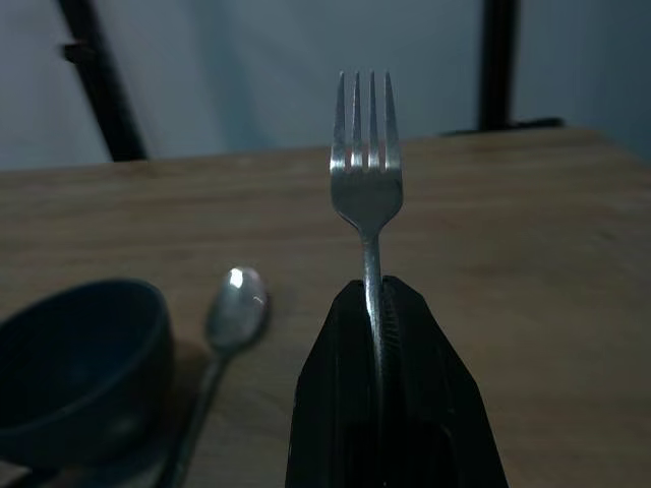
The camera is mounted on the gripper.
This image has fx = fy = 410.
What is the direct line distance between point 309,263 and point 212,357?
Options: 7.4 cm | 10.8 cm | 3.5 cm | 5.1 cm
10.8 cm
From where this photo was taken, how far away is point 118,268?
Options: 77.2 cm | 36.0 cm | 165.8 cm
36.0 cm
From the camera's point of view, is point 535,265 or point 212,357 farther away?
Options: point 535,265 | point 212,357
point 535,265
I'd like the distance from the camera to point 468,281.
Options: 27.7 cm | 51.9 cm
27.7 cm
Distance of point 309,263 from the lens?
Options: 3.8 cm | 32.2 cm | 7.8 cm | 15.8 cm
32.2 cm
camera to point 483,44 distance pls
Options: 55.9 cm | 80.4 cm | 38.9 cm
80.4 cm
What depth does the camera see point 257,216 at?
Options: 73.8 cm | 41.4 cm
41.4 cm
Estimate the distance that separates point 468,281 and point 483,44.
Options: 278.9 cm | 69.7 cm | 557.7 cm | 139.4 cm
69.7 cm
